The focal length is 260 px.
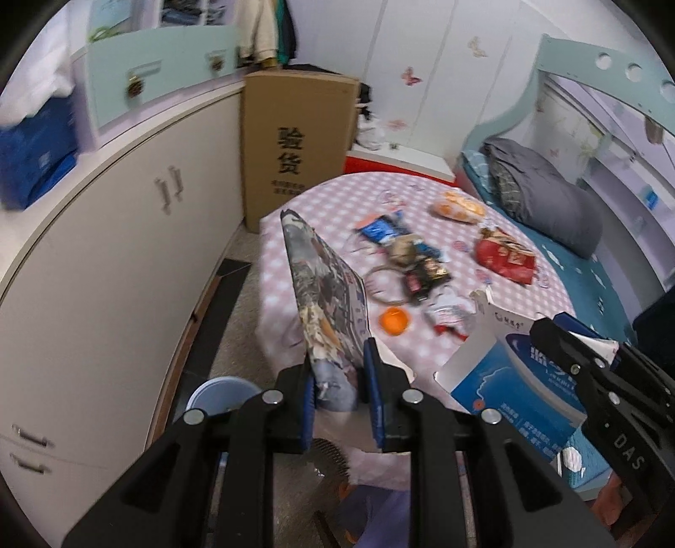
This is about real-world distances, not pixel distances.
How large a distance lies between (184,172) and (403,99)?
1347mm

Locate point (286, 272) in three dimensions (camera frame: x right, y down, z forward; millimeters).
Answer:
(-61, -13, 304)

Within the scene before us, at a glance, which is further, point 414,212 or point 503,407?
point 414,212

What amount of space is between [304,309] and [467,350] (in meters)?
0.131

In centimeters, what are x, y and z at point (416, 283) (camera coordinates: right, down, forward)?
(9.3, 0.0, 30.3)

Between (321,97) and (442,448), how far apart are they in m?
1.042

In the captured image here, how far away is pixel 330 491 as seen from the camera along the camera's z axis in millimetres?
659

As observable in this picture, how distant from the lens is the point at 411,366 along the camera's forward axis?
0.826 feet

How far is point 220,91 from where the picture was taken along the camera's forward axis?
0.698 m

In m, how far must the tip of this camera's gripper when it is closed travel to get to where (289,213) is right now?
0.078

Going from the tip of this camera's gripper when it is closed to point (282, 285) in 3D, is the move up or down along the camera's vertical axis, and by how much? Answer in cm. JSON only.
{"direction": "up", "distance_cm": 3.2}

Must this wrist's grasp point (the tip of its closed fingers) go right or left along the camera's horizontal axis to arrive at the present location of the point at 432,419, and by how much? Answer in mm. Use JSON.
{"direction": "right", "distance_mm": 28}

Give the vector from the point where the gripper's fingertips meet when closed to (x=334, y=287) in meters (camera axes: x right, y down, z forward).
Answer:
(-0.002, -0.032, 0.008)

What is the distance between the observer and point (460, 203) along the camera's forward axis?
16.12 inches

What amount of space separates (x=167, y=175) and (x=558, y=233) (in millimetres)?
1797

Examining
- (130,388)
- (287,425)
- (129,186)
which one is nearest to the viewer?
(287,425)

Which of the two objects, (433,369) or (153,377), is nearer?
(433,369)

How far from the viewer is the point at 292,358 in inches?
9.39

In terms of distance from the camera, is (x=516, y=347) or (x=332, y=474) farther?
(x=332, y=474)

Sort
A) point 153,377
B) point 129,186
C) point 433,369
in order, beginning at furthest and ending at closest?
point 153,377
point 129,186
point 433,369

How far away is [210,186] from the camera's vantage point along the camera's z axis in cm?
83.7

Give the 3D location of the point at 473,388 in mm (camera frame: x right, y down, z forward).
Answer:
(97, 76, 159)

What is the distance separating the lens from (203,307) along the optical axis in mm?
1000

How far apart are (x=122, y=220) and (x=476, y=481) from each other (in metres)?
0.696

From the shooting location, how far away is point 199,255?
90.1cm

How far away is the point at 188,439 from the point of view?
0.054 metres

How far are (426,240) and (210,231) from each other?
867 millimetres
